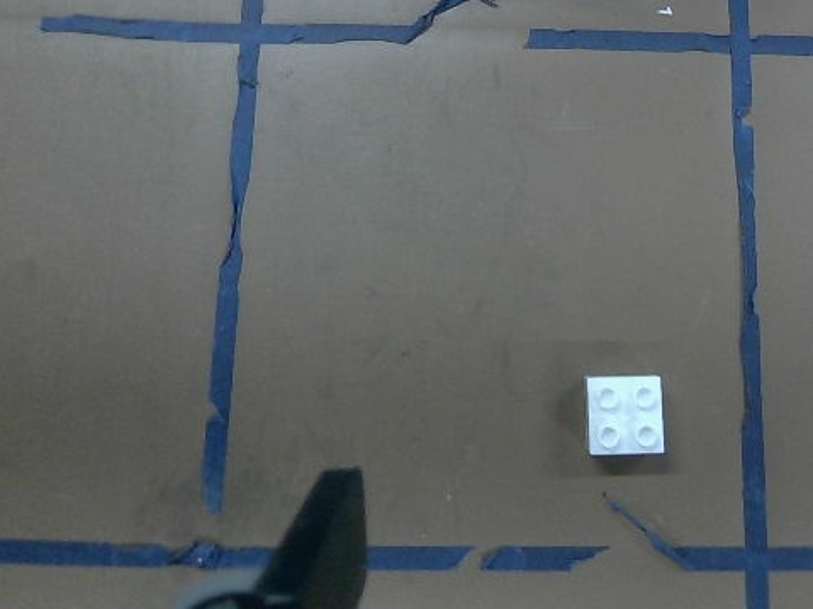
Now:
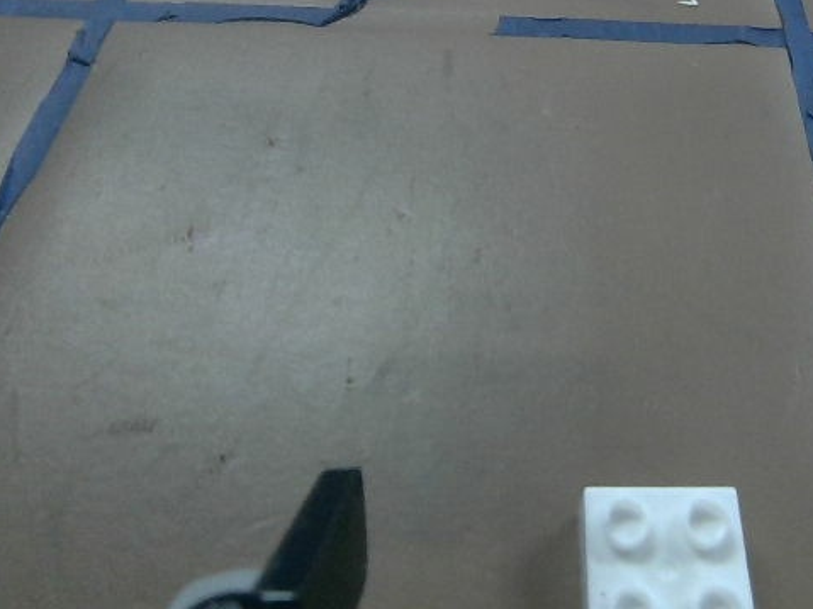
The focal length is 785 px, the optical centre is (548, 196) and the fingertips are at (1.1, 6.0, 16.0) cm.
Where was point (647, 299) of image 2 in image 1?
[623, 255]
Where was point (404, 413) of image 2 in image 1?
[491, 328]
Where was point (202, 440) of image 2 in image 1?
[392, 345]
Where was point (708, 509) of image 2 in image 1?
[646, 389]
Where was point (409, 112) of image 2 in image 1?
[475, 122]
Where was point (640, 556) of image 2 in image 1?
[613, 410]
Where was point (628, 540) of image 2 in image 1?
[608, 405]
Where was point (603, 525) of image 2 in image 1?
[596, 397]
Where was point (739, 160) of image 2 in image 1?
[687, 153]
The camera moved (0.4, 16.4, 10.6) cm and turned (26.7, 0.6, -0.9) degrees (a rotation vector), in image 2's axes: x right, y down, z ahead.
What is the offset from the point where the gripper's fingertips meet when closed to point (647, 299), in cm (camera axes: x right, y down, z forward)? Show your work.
In image 1: (623, 255)
Lens distortion: small
Without the rotation = (623, 255) rotated by (-26.7, -0.6, 0.9) degrees = (622, 669)
Shift in y = 669 - 299 = 370 px
Pixels from centre = 669 - 196 = 473 px
Depth = (focal length * move down - pixels from centre * move ahead) / shift = (785 * 16.4 - 473 * 10.6) / 370 = (12874 - 5013.8) / 370 = 7860.2 / 370 = 21.2 cm
Right of the camera = (x - centre x) * depth / focal length = (647 - 548) * 21.2 / 785 = 2.7 cm
Down from the camera = (y - centre y) * depth / focal length = (299 - 196) * 21.2 / 785 = 2.8 cm
Offset = (right, down, depth) - fingertips = (2.7, 2.8, 21.2) - (1.1, 6.0, 16.0) = (1.6, -3.2, 5.2) cm
Would the fingertips close on that exact spot? no
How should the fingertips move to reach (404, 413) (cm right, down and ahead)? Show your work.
In image 1: (491, 328)
Lens distortion: small
Without the rotation = (491, 328) rotated by (-26.7, -0.6, 0.9) degrees = (463, 771)
Shift in y = 771 - 413 = 358 px
Pixels from centre = 771 - 196 = 575 px
Depth = (focal length * move down - pixels from centre * move ahead) / shift = (785 * 16.4 - 575 * 10.6) / 358 = (12874 - 6095) / 358 = 6779 / 358 = 18.9 cm
Right of the camera = (x - centre x) * depth / focal length = (404 - 548) * 18.9 / 785 = -3.5 cm
Down from the camera = (y - centre y) * depth / focal length = (413 - 196) * 18.9 / 785 = 5.2 cm
Offset = (right, down, depth) - fingertips = (-3.5, 5.2, 18.9) - (1.1, 6.0, 16.0) = (-4.6, -0.8, 2.9) cm
Would the fingertips close on that exact spot? no
